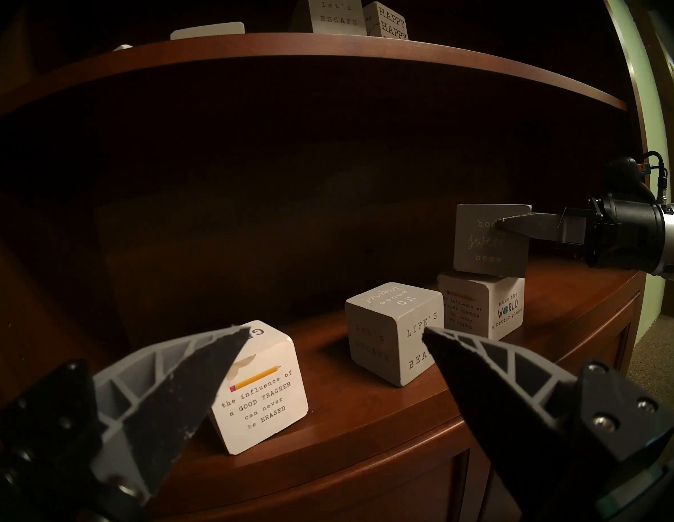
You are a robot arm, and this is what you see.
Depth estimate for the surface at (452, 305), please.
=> 331 mm
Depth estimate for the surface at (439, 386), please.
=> 249 mm
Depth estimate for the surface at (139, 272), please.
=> 401 mm
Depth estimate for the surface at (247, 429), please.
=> 202 mm
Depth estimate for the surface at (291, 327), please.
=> 435 mm
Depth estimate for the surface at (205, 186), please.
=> 414 mm
